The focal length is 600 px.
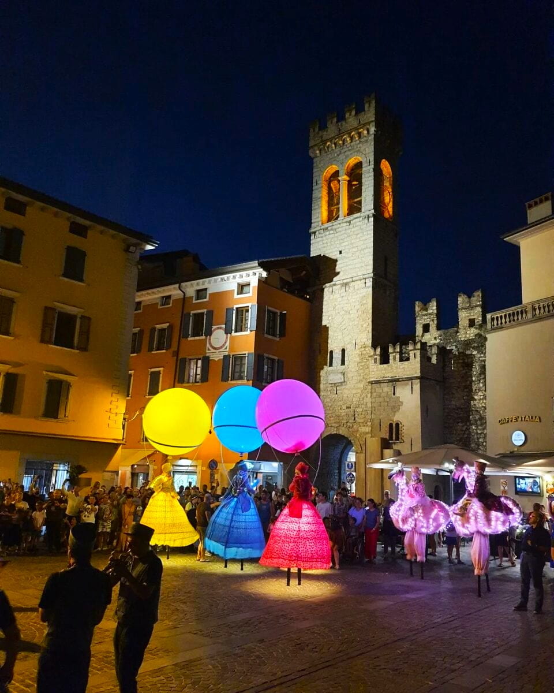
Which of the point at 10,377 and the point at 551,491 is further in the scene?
the point at 10,377

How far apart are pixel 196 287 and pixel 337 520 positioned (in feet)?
65.7

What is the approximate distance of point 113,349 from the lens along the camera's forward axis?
2442 centimetres

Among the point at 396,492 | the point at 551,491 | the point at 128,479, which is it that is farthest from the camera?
the point at 128,479

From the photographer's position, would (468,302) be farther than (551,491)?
Yes

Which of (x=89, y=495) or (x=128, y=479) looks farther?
(x=128, y=479)

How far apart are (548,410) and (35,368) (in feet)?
62.0

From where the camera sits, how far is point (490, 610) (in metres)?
9.59

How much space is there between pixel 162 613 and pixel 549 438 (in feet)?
57.4

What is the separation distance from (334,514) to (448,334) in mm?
18190

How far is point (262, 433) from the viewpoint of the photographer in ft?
40.4

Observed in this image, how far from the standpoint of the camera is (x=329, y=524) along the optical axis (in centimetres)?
1427

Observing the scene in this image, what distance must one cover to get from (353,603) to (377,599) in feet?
2.12

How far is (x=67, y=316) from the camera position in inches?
915

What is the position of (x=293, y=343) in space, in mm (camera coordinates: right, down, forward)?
(899, -142, 32688)

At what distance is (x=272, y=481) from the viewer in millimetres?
29422

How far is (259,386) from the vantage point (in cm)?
2975

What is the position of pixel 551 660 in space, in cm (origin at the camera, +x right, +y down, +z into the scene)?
(313, 358, 682)

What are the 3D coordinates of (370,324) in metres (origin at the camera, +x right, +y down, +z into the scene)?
(4.92, -1.17, 31.59)

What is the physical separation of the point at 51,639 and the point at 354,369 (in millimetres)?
28666

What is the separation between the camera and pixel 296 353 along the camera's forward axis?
3288 centimetres

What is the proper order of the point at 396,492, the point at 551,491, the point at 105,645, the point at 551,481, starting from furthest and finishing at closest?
1. the point at 396,492
2. the point at 551,481
3. the point at 551,491
4. the point at 105,645

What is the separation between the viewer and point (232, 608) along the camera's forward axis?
9102 mm
